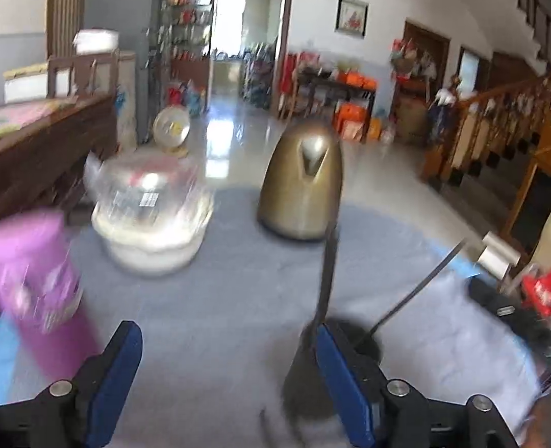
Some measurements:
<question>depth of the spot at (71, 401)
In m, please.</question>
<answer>0.06</answer>
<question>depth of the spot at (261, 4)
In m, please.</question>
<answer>3.82</answer>
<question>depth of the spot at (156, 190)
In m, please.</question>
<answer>0.38</answer>
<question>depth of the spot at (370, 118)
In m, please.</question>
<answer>4.13</answer>
